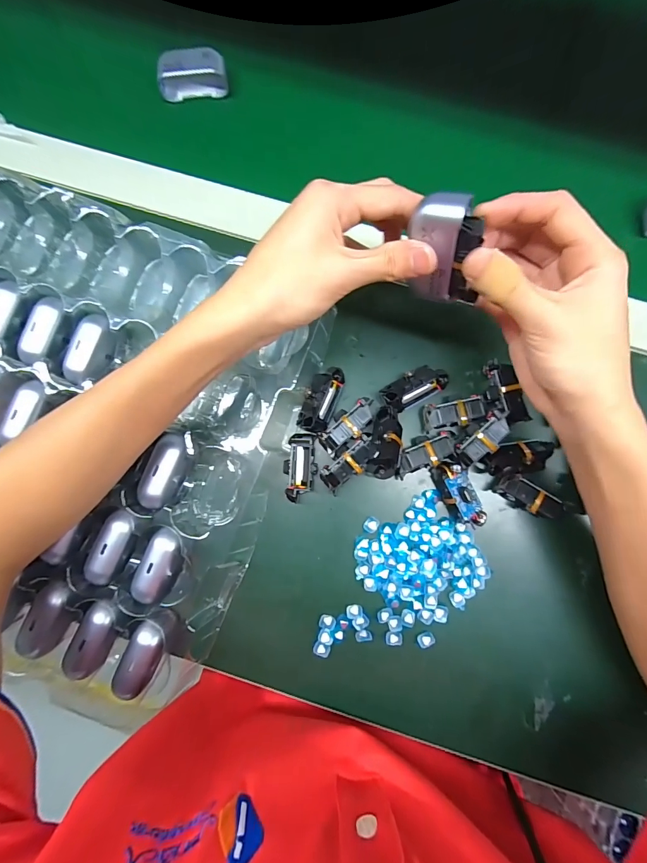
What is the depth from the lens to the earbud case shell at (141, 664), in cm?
28.0
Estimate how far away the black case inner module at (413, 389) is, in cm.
30.7
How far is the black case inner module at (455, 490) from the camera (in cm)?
29.8
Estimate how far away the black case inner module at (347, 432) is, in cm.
30.8
